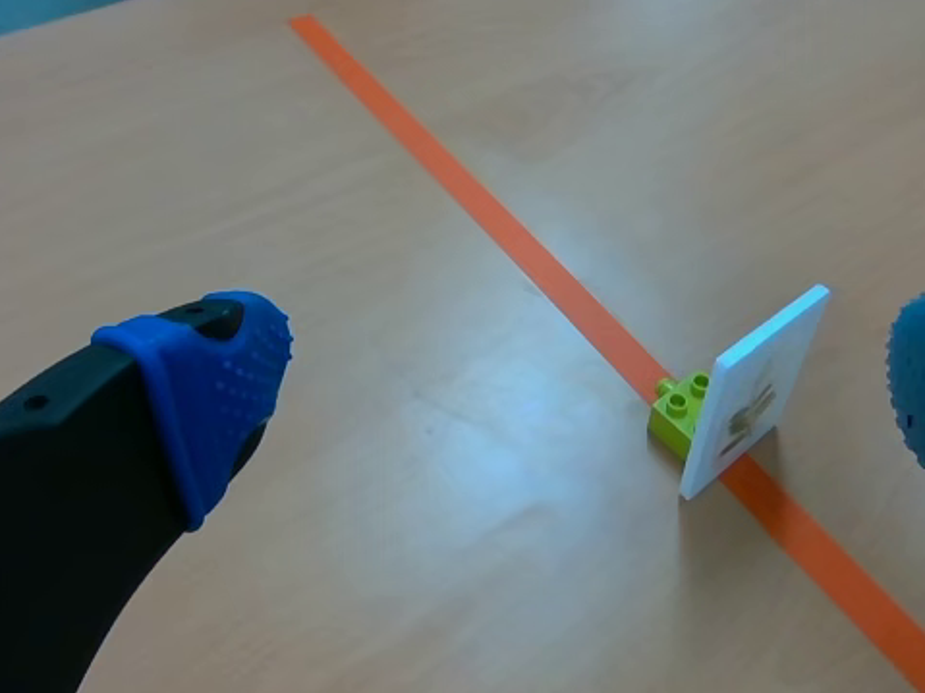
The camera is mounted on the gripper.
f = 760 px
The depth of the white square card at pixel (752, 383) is 28.1 cm.
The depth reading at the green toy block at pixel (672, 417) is 32.6 cm.
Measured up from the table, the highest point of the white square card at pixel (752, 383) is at 8.9 cm.
